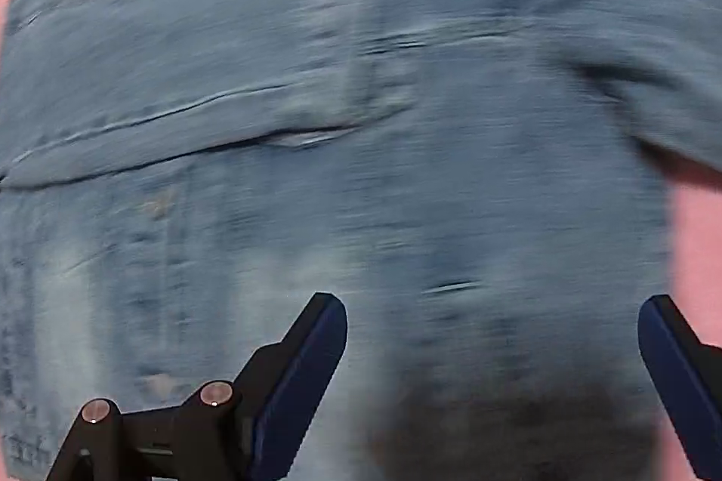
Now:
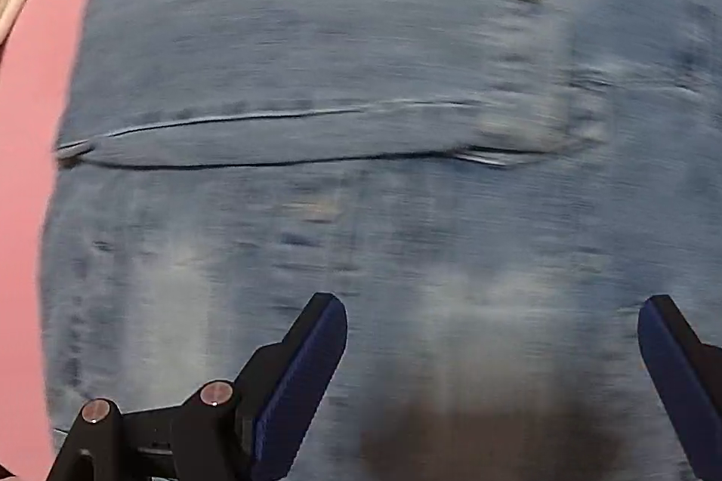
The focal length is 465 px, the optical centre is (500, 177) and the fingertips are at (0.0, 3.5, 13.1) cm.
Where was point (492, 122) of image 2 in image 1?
[297, 103]
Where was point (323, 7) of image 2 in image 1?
[168, 16]
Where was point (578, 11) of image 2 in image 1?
out of view
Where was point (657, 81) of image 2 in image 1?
[472, 34]
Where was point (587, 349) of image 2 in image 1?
[394, 334]
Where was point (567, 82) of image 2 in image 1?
[376, 51]
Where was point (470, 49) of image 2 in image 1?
[286, 33]
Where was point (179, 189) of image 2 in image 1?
[64, 203]
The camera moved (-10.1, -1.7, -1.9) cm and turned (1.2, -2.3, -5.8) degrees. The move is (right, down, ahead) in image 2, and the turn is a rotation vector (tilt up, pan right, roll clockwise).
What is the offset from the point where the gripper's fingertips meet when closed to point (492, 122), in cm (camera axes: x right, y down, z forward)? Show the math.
Same point in image 1: (297, 103)
Lens distortion: too large to triangulate
Estimated depth ~ 28.7 cm
Right of the camera = (x - centre x) * depth / focal length = (492 - 500) * 28.7 / 465 = -0.5 cm
Down from the camera = (y - centre y) * depth / focal length = (122 - 177) * 28.7 / 465 = -3.4 cm
Offset = (right, down, depth) - fingertips = (-0.5, -3.4, 28.7) - (0.0, 3.5, 13.1) = (-0.5, -6.9, 15.6) cm
Would the fingertips close on that exact spot? no
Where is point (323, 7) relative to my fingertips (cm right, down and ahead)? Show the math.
Same point in image 1: (168, 16)
Lens distortion: too large to triangulate
Estimated depth ~ 30.3 cm
Right of the camera ~ -12.8 cm
Down from the camera ~ -12.3 cm
Offset = (right, down, depth) - fingertips = (-12.8, -12.3, 30.3) - (0.0, 3.5, 13.1) = (-12.8, -15.8, 17.2) cm
Would the fingertips close on that exact spot? no
